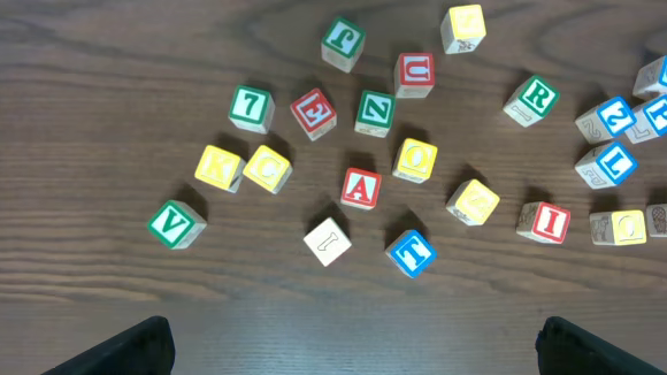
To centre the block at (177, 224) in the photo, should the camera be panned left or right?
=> left
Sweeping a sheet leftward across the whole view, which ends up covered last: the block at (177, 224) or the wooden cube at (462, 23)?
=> the block
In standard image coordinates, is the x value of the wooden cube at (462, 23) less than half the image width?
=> no
